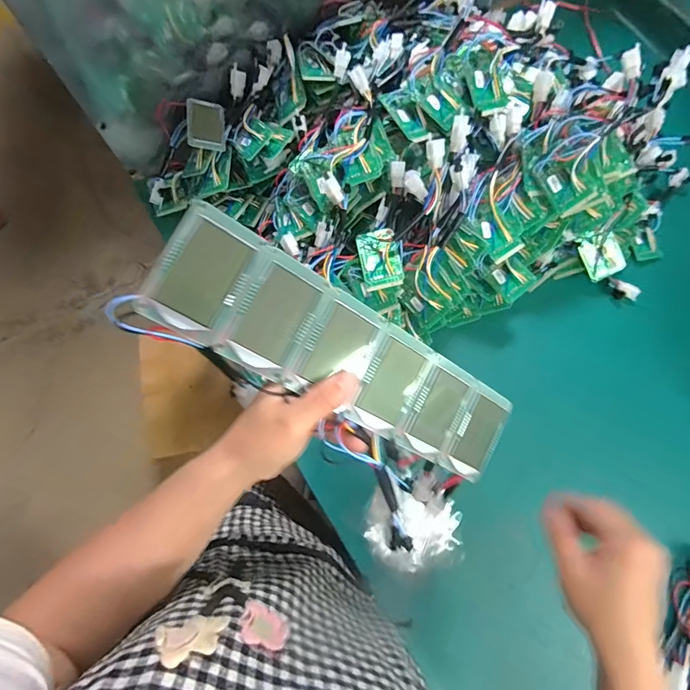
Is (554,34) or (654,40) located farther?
(654,40)

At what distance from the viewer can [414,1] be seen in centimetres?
55.4

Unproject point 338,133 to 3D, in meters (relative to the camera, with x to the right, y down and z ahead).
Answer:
(-0.008, -0.269, 0.510)

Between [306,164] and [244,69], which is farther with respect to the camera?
[244,69]

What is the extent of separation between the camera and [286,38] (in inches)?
20.70

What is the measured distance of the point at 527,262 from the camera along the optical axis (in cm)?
54.9

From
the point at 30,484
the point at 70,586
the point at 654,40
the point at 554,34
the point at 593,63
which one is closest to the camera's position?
the point at 70,586

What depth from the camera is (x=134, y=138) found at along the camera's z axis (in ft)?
2.054

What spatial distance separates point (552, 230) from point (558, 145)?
4.19 inches

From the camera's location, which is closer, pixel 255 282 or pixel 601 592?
pixel 255 282

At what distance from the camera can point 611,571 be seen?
0.281 meters

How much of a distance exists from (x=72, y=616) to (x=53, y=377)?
136.5 cm

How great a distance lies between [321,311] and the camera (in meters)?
0.267

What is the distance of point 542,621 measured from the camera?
2.069 ft

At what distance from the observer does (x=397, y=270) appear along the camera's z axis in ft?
1.657

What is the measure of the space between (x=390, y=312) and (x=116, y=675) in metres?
0.433

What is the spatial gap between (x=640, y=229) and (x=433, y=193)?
1.243 feet

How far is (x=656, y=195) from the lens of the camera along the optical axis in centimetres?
66.0

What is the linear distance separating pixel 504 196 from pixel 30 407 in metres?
1.557

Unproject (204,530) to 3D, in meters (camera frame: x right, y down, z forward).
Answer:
(-0.097, 0.129, 0.279)

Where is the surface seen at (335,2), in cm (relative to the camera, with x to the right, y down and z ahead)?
(-1.4, -49.6, 58.3)

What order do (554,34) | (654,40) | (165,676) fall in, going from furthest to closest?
(654,40)
(554,34)
(165,676)

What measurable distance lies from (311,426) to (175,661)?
141 mm
